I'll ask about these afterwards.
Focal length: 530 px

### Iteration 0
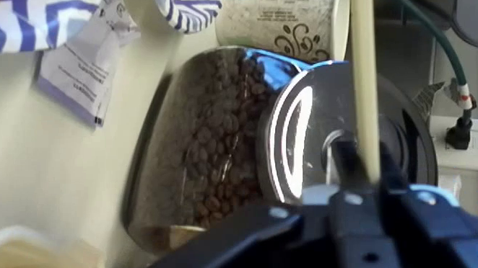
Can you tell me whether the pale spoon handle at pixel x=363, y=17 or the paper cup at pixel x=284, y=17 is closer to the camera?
Between the pale spoon handle at pixel x=363, y=17 and the paper cup at pixel x=284, y=17, the lens is nearest to the pale spoon handle.
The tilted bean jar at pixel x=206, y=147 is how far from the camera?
The camera sees the tilted bean jar at pixel x=206, y=147 at a depth of 33.0 cm.
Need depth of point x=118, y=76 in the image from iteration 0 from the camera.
Point x=118, y=76 in the image from iteration 0 is at a depth of 34.0 cm.
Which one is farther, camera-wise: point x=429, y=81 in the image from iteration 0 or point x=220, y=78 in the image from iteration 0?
Comparing point x=429, y=81 in the image from iteration 0 with point x=220, y=78 in the image from iteration 0, the object at greater depth is point x=429, y=81 in the image from iteration 0.

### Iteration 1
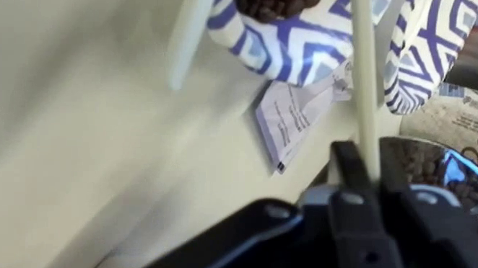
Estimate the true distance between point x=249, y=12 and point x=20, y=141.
As the crow flies, point x=249, y=12 to point x=20, y=141 is 9.4 cm.
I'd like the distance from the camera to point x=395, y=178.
The scene depth at point x=395, y=178 is 14.1 cm.
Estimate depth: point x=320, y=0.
Point x=320, y=0 appears at a camera distance of 23.3 cm.
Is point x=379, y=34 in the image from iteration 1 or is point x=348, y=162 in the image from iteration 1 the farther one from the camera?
Checking point x=379, y=34 in the image from iteration 1 against point x=348, y=162 in the image from iteration 1, the farther from the camera turns out to be point x=379, y=34 in the image from iteration 1.
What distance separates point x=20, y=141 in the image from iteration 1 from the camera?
Relative to the camera, point x=20, y=141 in the image from iteration 1 sits at a depth of 16.4 cm.
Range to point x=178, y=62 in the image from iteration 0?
The depth of point x=178, y=62 in the image from iteration 0 is 42.5 cm.
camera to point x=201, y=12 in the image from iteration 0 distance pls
Seen from the camera, point x=201, y=12 in the image from iteration 0 lies at a depth of 37.5 cm.
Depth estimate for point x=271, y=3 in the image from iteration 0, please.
The camera is separated from point x=271, y=3 in the image from iteration 0 by 47.0 cm.
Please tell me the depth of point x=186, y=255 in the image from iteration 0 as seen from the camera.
The picture puts point x=186, y=255 in the image from iteration 0 at a depth of 10.6 cm.
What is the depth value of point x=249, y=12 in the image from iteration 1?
The z-distance from the camera to point x=249, y=12 in the image from iteration 1 is 20.2 cm.
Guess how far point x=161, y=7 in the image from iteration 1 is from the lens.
Relative to the camera, point x=161, y=7 in the image from iteration 1 sits at a depth of 18.5 cm.
